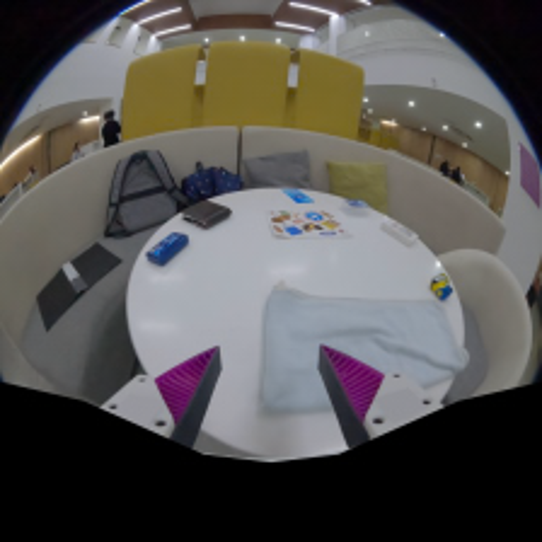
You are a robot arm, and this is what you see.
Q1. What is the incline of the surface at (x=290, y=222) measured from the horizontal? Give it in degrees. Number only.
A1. 1

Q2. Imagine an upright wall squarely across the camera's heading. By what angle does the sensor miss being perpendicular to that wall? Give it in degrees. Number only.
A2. 49

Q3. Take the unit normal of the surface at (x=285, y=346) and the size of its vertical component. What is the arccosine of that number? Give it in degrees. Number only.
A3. 7

